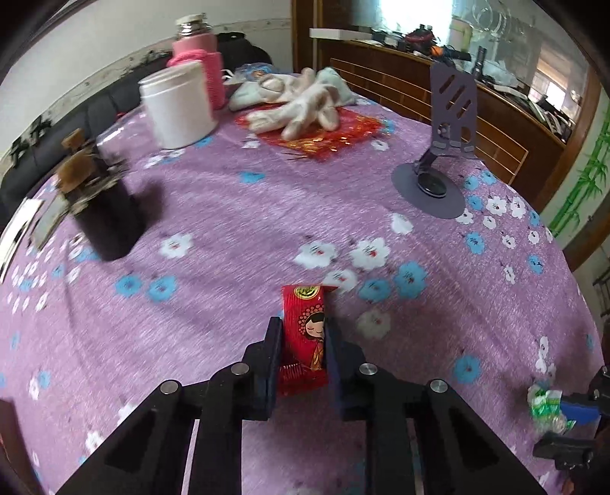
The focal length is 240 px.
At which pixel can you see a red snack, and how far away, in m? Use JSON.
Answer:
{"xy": [305, 328], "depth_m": 0.116}

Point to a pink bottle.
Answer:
(198,57)

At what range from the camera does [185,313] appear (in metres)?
0.133

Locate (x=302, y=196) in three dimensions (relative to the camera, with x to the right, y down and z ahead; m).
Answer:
(0.001, -0.048, 0.164)

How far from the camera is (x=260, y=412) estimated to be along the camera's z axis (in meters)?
0.065

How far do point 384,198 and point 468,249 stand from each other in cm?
8.7

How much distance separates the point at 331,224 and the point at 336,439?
13.8cm

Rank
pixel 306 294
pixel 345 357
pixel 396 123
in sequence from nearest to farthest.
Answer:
pixel 345 357
pixel 306 294
pixel 396 123

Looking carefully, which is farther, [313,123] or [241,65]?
[241,65]

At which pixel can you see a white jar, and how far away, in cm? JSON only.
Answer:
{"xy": [177, 105], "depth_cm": 19.7}

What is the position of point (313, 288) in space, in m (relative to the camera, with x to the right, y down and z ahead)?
(0.006, 0.014, 0.130)

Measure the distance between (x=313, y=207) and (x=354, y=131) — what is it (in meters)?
0.127

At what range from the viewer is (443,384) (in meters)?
0.063

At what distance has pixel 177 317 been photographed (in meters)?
0.131

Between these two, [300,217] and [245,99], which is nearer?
[300,217]

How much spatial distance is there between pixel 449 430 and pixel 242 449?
0.102 metres

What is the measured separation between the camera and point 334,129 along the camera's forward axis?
0.767ft

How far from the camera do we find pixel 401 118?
231 millimetres

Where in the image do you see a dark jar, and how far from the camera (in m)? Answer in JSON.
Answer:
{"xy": [103, 206], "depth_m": 0.123}

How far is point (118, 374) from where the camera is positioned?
0.107m

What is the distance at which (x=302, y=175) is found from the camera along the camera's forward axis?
0.631ft

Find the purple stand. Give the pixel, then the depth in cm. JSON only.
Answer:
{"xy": [439, 179], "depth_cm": 20.2}

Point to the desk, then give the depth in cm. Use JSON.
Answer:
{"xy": [236, 213], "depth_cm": 17.3}
